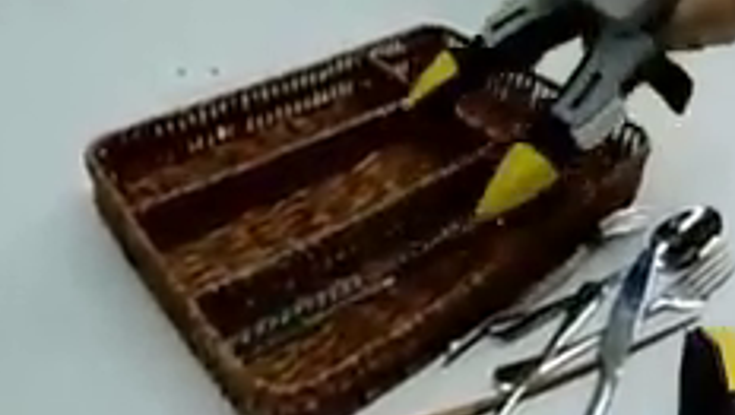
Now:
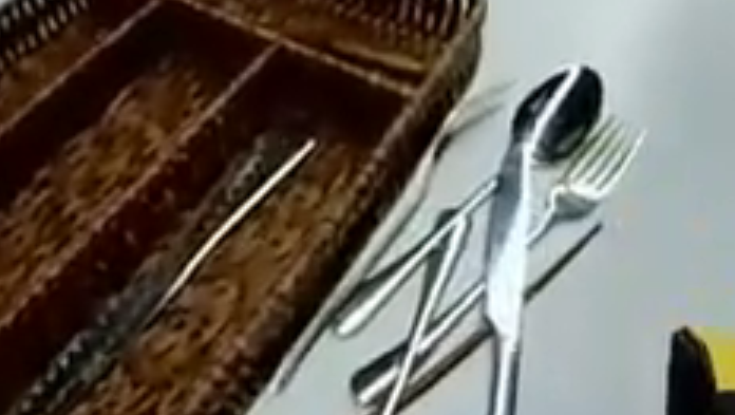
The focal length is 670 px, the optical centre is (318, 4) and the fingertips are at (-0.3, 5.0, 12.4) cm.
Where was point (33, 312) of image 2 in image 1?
[272, 275]
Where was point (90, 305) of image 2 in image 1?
[322, 281]
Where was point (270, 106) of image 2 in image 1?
[477, 185]
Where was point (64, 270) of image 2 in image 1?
[305, 252]
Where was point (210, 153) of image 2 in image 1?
[428, 205]
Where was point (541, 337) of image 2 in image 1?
[635, 381]
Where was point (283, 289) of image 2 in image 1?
[456, 302]
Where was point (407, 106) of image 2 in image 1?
[577, 202]
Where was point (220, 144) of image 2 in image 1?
[436, 201]
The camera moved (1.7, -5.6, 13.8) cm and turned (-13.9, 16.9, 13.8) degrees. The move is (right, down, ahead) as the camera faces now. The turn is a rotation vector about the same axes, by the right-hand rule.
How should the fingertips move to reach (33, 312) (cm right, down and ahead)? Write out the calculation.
Same point in image 1: (272, 275)
Lens distortion: too large to triangulate
Estimated depth: about 24.4 cm
Right of the camera: about -12.1 cm
Down from the camera: about 13.0 cm
Offset = (right, down, depth) - fingertips = (-12.1, 13.0, 24.4) - (-0.3, 5.0, 12.4) = (-11.8, 8.0, 12.0) cm
Between the fingers? no
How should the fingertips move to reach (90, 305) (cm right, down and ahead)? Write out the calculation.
Same point in image 1: (322, 281)
Lens distortion: too large to triangulate
Estimated depth: about 27.0 cm
Right of the camera: about -10.4 cm
Down from the camera: about 13.7 cm
Offset = (right, down, depth) - fingertips = (-10.4, 13.7, 27.0) - (-0.3, 5.0, 12.4) = (-10.1, 8.7, 14.6) cm
Between the fingers? no
